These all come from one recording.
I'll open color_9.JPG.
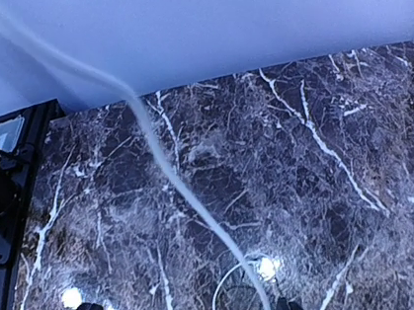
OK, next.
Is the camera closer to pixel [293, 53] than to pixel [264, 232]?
no

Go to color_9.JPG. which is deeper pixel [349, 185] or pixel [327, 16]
Depth comparison of pixel [349, 185] and pixel [327, 16]: the farther is pixel [327, 16].

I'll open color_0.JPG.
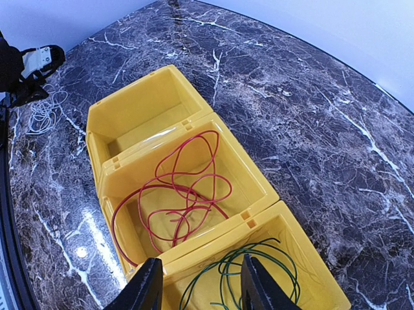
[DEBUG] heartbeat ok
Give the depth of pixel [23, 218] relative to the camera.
The distance from the camera to pixel [23, 218] is 30.6 centimetres.

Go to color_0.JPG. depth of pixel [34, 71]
Looking through the camera, pixel [34, 71] is about 28.9 centimetres away.

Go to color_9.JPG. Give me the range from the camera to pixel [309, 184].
From where the picture was taken, pixel [309, 184] is about 36.3 centimetres away.

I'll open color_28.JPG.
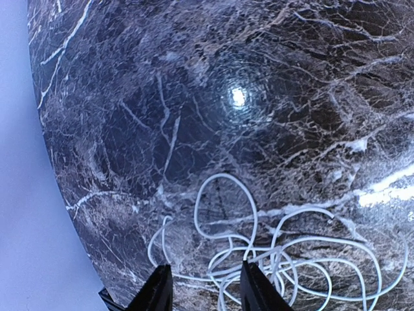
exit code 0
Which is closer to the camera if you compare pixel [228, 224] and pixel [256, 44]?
Measured from the camera, the closer of pixel [228, 224] and pixel [256, 44] is pixel [256, 44].

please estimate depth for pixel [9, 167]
Pixel [9, 167] lies at roughly 26.0 centimetres from the camera.

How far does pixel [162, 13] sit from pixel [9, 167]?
Going straight from pixel [9, 167] to pixel [162, 13] covers 32.9 centimetres.

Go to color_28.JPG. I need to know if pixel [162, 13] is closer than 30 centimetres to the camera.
yes

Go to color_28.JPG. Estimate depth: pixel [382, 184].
Pixel [382, 184] lies at roughly 8.7 centimetres from the camera.

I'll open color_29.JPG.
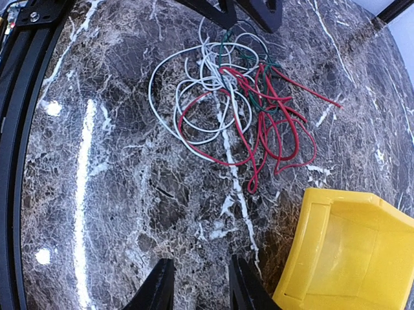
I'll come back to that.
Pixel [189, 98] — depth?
The camera is separated from pixel [189, 98] by 21.7 centimetres.

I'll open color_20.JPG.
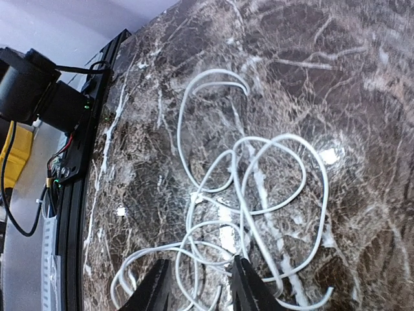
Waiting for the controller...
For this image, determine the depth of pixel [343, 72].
Pixel [343, 72] appears at a camera distance of 11.6 centimetres.

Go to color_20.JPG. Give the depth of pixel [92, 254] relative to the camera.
Along the camera's viewing axis, pixel [92, 254] is 18.2 centimetres out.

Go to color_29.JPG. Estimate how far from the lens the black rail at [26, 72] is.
The black rail at [26, 72] lies at roughly 18.5 centimetres from the camera.

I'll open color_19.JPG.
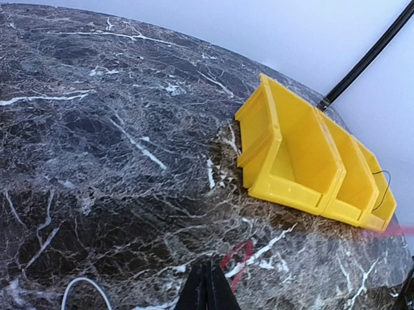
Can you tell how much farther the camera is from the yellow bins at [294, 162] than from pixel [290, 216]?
The depth offset of the yellow bins at [294, 162] relative to pixel [290, 216] is 6.2 centimetres.

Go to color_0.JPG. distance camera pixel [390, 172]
The z-distance from the camera to pixel [390, 172] is 24.4 centimetres.

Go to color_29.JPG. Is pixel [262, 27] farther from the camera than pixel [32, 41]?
no

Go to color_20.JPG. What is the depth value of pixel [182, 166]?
Pixel [182, 166] appears at a camera distance of 16.1 centimetres.

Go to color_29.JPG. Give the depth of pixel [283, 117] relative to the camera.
Measured from the camera, pixel [283, 117] is 23.7 centimetres away.

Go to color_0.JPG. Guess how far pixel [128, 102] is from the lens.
From where the picture was taken, pixel [128, 102] is about 31.0 centimetres away.

